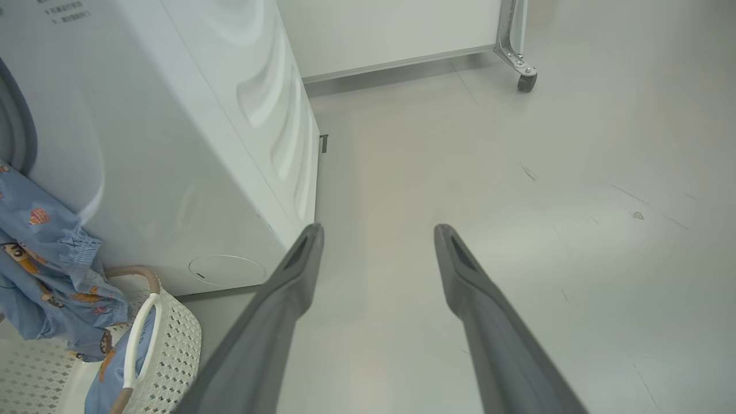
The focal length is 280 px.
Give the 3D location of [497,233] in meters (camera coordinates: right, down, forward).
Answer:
(0.236, 0.010, 0.506)

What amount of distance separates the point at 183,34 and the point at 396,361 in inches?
17.24

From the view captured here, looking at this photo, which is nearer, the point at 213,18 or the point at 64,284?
the point at 213,18

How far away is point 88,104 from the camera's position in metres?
0.22

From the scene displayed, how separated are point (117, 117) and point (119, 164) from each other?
56mm

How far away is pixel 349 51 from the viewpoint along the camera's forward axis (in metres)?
0.81

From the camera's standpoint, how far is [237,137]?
1.023 feet

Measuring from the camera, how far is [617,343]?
1.174ft

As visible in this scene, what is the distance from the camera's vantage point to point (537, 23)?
1078 mm

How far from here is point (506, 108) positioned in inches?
29.40

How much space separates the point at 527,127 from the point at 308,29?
633mm

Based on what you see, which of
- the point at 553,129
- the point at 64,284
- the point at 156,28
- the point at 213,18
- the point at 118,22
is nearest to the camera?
the point at 118,22

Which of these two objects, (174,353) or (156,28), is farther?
(174,353)

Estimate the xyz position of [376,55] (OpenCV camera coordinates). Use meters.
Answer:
(0.029, -0.509, 0.826)

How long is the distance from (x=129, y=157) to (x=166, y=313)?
218 mm

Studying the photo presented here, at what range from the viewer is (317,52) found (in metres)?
0.81

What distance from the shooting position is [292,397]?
387 millimetres

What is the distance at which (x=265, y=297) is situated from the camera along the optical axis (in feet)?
0.26

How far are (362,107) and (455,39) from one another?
332 mm

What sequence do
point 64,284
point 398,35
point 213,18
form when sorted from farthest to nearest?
point 398,35, point 64,284, point 213,18

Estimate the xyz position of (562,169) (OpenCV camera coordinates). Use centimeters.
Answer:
(41.0, -12.1, 57.7)

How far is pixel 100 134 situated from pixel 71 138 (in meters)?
0.05

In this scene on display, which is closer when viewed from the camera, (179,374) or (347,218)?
(179,374)
